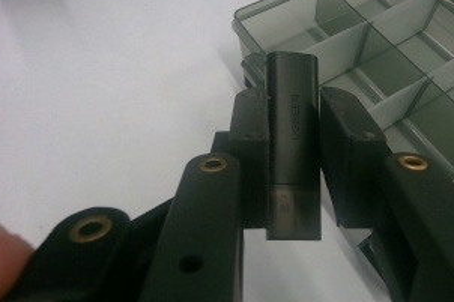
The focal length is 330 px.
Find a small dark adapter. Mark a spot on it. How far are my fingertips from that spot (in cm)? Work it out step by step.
Where the fingertips would meet: pixel (295, 146), depth ≈ 11.2 cm
Small dark adapter: pixel (292, 140), depth ≈ 10.5 cm
Ahead = object depth − fingertip depth = 10.5 − 11.2 = -0.7 cm
Right of the fingertips ≈ -0.2 cm
Down from the fingertips ≈ -0.3 cm
Total distance = √(ahead² + right² + down²) = √((-0.7)² + (-0.2)² + (-0.3)²) = 0.8 cm
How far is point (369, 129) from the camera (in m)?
0.080
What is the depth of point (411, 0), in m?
0.200
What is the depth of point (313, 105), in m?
0.111
